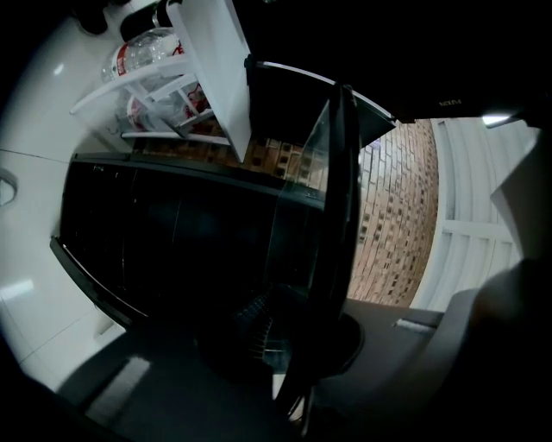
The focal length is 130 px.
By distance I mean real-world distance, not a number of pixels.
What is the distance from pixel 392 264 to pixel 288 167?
96.1 cm

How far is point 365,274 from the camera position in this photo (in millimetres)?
694

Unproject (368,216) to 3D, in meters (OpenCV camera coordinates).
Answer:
(0.536, -0.023, 0.667)

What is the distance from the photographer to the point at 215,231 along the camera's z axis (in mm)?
421

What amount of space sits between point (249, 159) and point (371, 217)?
0.744m

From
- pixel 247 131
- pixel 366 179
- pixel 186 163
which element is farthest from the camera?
pixel 366 179

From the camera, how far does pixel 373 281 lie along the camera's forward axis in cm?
70.7

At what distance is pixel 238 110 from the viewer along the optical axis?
321mm

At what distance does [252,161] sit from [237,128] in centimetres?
21.9

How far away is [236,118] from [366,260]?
3.111ft

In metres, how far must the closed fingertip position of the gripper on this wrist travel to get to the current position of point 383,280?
1.031

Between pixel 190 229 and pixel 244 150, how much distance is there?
0.406 m

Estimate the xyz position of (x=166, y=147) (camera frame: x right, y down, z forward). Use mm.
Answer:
(-605, -400, 528)

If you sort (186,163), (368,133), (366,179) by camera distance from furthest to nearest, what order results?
1. (366,179)
2. (368,133)
3. (186,163)

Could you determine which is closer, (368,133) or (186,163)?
(186,163)

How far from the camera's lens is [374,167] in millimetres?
654

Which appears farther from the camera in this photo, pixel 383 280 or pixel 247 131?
pixel 383 280

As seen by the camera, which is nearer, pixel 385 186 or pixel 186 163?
pixel 186 163

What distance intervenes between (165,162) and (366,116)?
0.550 metres

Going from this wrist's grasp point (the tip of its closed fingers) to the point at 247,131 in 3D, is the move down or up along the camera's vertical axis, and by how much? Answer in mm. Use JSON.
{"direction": "up", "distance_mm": 431}

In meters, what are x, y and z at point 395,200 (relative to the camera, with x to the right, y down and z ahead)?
(0.789, -0.130, 0.683)

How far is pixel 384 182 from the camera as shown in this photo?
0.666 metres

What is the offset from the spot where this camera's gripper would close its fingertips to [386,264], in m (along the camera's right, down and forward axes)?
(0.745, 0.250, 0.598)

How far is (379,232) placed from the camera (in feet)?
2.239

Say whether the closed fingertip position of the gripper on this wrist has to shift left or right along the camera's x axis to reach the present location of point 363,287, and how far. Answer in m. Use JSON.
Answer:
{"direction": "right", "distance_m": 0.559}

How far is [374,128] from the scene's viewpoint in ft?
1.049

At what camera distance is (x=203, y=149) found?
1.823 feet
